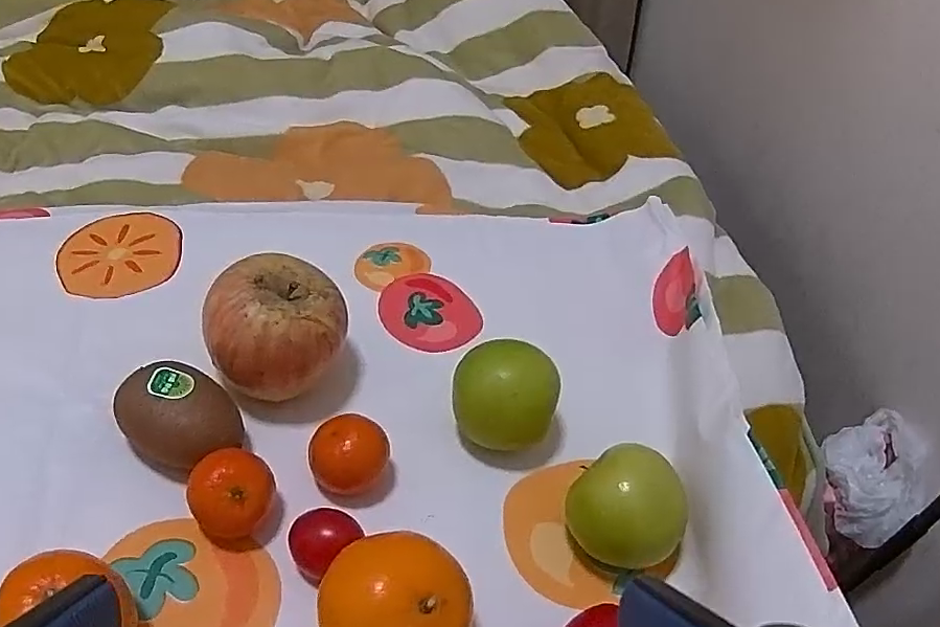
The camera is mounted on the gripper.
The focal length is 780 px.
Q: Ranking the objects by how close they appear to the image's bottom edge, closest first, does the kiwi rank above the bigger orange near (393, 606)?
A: no
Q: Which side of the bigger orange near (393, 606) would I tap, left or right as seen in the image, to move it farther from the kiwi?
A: left
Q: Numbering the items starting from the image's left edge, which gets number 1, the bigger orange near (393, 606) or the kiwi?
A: the kiwi
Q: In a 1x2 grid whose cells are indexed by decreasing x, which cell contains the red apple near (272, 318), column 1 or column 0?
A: column 1
